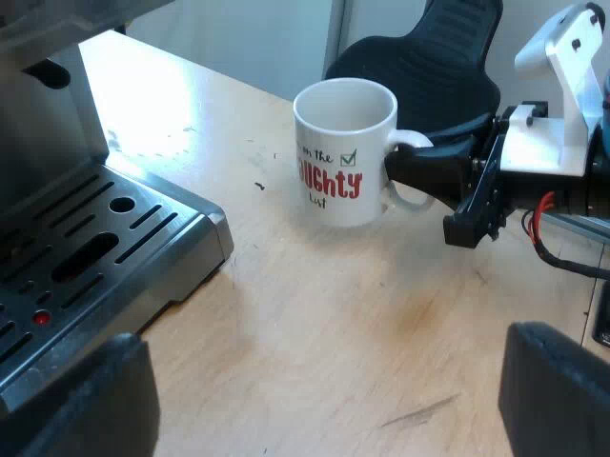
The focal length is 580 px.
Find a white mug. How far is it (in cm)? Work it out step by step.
Pixel: (343, 153)
Endpoints: (305, 88), (382, 190)
Span in pixels = sqrt((382 - 305)**2 + (190 - 88)**2) = 128 px
Real span ~ 10.2 cm
Depth = focal length * real span / span in pixels = 580 * 10.2 / 128 = 46.2 cm
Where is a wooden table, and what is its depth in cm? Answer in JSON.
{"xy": [315, 305], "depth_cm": 47.6}
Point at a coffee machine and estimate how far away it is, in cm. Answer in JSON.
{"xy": [43, 133], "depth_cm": 42.4}
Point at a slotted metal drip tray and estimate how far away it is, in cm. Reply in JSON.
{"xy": [87, 257], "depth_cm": 41.2}
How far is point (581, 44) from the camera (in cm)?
34.4
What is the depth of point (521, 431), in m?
0.111
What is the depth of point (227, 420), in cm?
39.2
